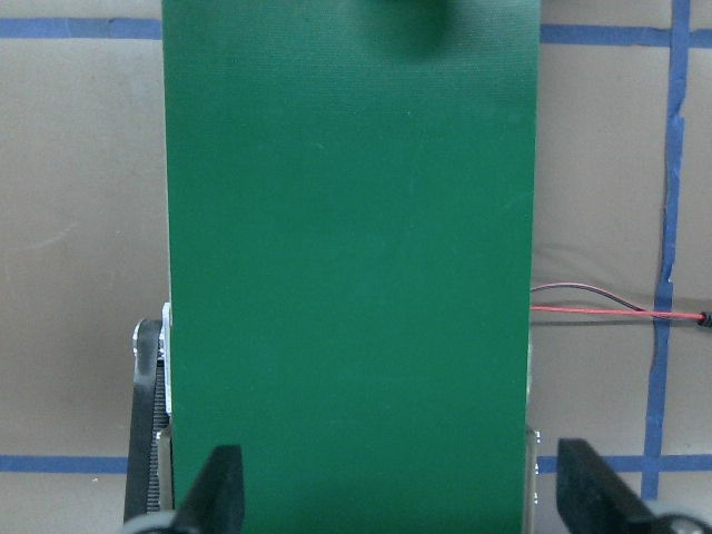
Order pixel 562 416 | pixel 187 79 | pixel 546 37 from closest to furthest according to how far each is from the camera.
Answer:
pixel 187 79 → pixel 546 37 → pixel 562 416

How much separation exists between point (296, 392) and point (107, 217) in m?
0.149

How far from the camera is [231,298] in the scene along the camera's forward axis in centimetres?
21.1

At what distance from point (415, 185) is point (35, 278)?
8.54 inches

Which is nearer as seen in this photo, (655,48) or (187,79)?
(187,79)

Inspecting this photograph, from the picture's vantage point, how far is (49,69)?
27.1cm

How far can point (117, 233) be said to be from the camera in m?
0.280

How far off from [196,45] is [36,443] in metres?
0.239

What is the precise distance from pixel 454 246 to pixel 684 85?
0.574ft

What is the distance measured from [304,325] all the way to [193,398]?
56 millimetres

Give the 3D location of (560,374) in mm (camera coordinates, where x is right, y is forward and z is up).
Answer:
(113, 290, -60)

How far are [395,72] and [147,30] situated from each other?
5.88 inches

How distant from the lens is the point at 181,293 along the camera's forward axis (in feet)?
0.690

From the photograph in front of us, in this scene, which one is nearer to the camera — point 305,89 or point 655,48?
point 305,89

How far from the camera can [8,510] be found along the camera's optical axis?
0.295 meters

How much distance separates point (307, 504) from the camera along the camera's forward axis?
222mm

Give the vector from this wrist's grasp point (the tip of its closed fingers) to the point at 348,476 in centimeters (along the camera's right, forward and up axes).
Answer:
(-1.6, 6.0, -3.2)

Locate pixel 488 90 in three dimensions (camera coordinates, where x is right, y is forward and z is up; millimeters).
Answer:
(51, 202, 69)

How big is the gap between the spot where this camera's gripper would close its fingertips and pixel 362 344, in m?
0.060

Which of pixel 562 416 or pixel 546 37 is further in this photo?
pixel 562 416

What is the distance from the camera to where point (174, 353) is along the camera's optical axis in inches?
8.39

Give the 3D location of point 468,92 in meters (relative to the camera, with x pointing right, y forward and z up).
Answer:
(0.043, 0.202, 0.068)

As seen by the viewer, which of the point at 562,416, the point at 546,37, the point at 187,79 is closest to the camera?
the point at 187,79

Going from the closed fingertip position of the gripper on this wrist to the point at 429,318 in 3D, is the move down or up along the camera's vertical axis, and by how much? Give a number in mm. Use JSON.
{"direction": "up", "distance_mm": 36}

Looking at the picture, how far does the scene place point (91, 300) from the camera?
0.284 m

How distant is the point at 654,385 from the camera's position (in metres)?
0.291

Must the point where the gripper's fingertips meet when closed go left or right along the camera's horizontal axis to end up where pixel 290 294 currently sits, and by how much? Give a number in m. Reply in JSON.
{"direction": "left", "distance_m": 0.039}
